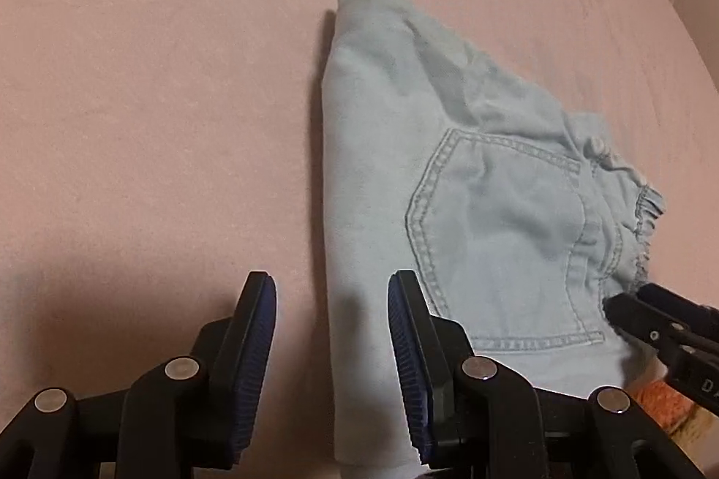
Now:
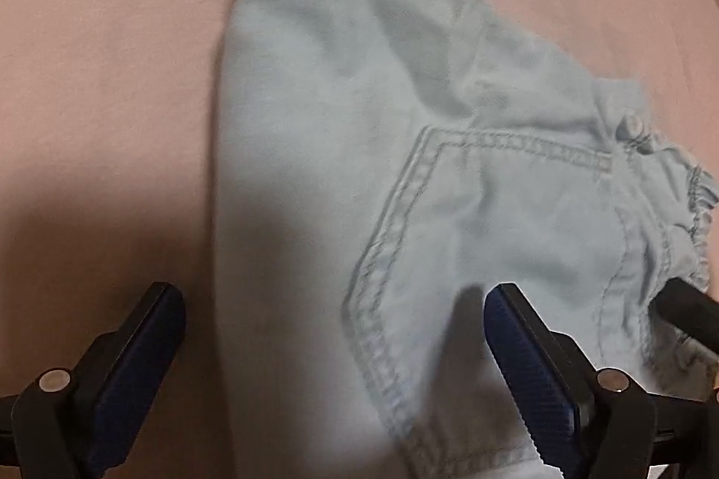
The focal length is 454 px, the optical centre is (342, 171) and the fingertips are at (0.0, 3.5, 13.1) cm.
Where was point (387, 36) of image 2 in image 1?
[426, 73]
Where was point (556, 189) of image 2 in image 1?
[533, 174]
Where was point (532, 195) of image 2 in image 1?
[516, 174]
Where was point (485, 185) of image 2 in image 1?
[485, 164]
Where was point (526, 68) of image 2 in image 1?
[518, 97]
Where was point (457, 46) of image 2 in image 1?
[469, 81]
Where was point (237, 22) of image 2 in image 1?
[336, 59]
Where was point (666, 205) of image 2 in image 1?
[618, 209]
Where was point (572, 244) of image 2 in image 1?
[544, 209]
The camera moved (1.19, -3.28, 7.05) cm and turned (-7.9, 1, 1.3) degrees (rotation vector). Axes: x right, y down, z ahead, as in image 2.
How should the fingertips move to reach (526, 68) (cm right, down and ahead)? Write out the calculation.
Match in image 1: (518, 97)
Lens distortion: too large to triangulate
Depth ≈ 15.7 cm
Right of the camera ≈ 6.9 cm
Down from the camera ≈ -3.8 cm
From the fingertips = (right, down, depth) − fingertips = (6.9, -3.8, 15.7) − (0.0, 3.5, 13.1) = (6.9, -7.3, 2.6) cm
Between the fingers? no
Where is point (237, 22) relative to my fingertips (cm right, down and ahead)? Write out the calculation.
Match in image 1: (336, 59)
Lens distortion: too large to triangulate
Depth ≈ 12.0 cm
Right of the camera ≈ -3.0 cm
Down from the camera ≈ -4.2 cm
From the fingertips = (right, down, depth) − fingertips = (-3.0, -4.2, 12.0) − (0.0, 3.5, 13.1) = (-3.0, -7.7, -1.1) cm
Between the fingers? no
